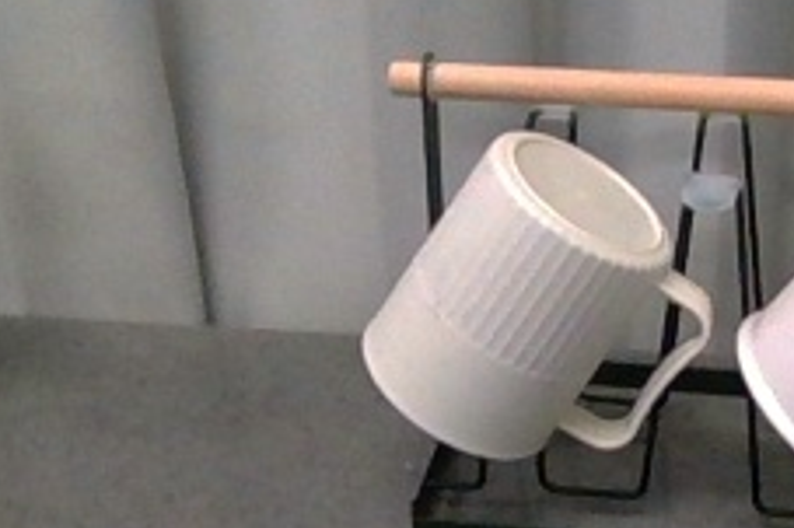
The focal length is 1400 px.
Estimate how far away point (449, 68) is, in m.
0.526
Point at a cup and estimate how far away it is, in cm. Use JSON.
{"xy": [543, 257], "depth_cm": 47.1}
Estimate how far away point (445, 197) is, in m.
0.574
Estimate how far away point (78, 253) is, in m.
0.697
